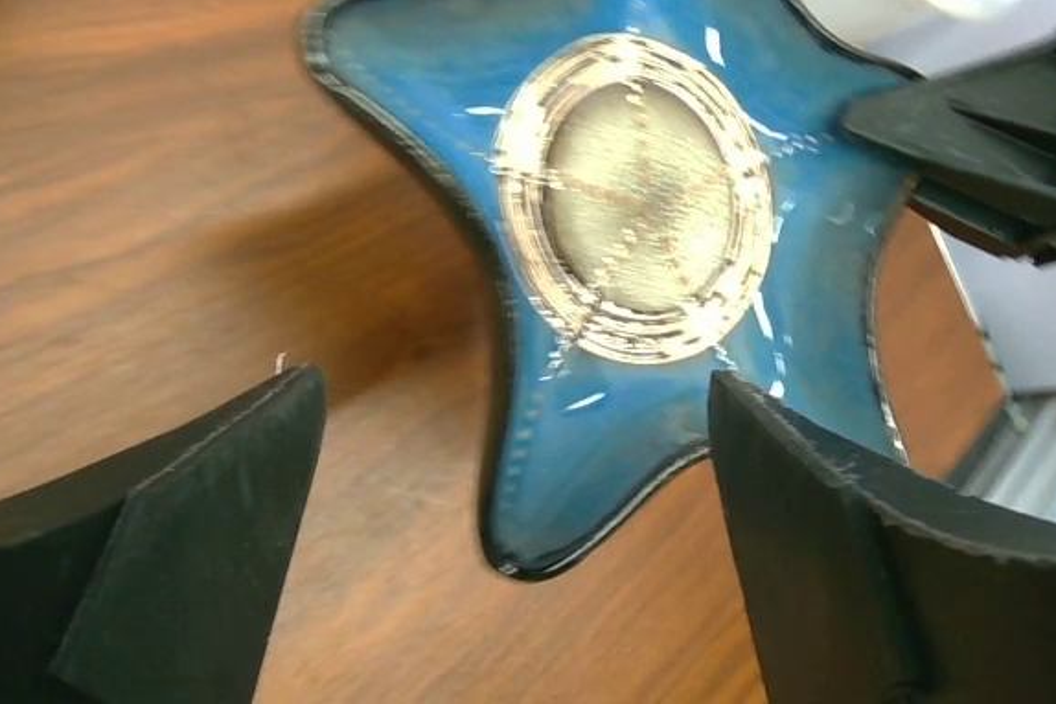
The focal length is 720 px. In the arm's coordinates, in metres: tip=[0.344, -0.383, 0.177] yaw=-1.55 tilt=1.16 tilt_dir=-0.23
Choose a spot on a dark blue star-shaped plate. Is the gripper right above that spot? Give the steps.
Dark blue star-shaped plate: pixel (438, 65)
Spot straight below the gripper: (329, 420)
Error right in the image ≈ -0.014 m, ignoring height (the point only appears right of the landing spot because of the viewpoint)
Error up in the image ≈ 0.077 m
Image right, in the arm's axes = (cos(yaw), sin(yaw)) = (cos(-1.55), sin(-1.55)) = (0.021, -1.000)
Image up, in the arm's axes = (-sin(yaw), cos(yaw)) = (1.000, 0.021)
Move = error right · image right + error up · image up = -0.014 · (0.021, -1.000) + 0.077 · (1.000, 0.021) = (0.077, 0.016) m
Goal = tip + move = (0.344, -0.383) + (0.077, 0.016) = (0.421, -0.367) m
Length of the move = √(0.077² + 0.016²) = 0.079 m
Lined up (within 0.02 m)? 0.079 ≥ 0.02, so no
